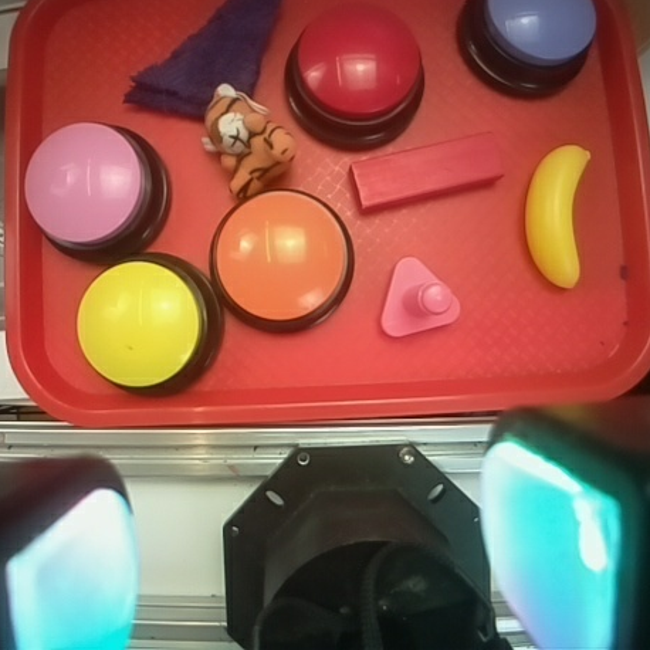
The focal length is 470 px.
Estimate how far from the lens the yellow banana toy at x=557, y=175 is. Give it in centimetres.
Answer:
Depth: 28 centimetres.
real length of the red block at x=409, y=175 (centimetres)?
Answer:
It comes to about 9 centimetres.
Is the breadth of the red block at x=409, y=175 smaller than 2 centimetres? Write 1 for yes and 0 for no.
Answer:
0
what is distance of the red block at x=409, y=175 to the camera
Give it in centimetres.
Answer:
Roughly 28 centimetres from the viewpoint.
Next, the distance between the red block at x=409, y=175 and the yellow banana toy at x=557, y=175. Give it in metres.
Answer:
It comes to 0.09 metres.
